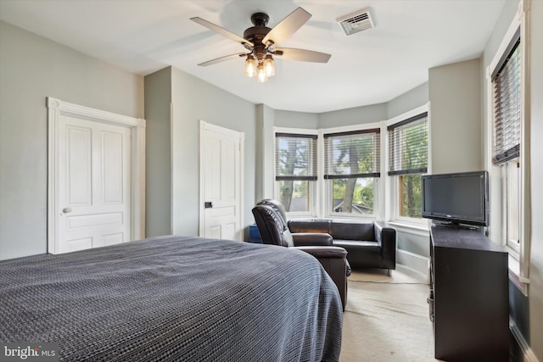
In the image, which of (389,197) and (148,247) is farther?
(389,197)

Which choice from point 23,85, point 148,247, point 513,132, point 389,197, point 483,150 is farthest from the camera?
point 389,197

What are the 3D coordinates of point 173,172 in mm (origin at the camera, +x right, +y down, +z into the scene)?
(-1173, -102, 3229)

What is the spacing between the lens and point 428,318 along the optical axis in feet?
8.07

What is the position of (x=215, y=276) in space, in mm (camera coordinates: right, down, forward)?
(-241, 415, 1169)

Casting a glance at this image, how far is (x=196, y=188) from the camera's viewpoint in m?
3.54

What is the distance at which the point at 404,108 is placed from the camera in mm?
4133

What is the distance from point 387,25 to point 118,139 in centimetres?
313

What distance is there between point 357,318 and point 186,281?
1.97m

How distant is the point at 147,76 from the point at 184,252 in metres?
2.76

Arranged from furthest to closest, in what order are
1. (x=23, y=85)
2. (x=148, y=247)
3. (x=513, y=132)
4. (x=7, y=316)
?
(x=23, y=85), (x=513, y=132), (x=148, y=247), (x=7, y=316)

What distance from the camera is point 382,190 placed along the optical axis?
4527mm

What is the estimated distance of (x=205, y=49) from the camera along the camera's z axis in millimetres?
2816

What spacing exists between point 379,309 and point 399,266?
159 centimetres

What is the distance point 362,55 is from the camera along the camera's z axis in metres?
2.93

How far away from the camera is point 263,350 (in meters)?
1.06

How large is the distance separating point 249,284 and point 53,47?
3.11 metres

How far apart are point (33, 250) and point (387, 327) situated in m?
3.25

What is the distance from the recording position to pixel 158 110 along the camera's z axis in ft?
11.0

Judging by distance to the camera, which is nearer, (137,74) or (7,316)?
(7,316)

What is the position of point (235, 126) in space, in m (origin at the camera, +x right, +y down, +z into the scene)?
(-0.57, -0.86, 4.25)

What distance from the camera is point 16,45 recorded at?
7.89 ft

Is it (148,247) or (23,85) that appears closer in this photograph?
(148,247)
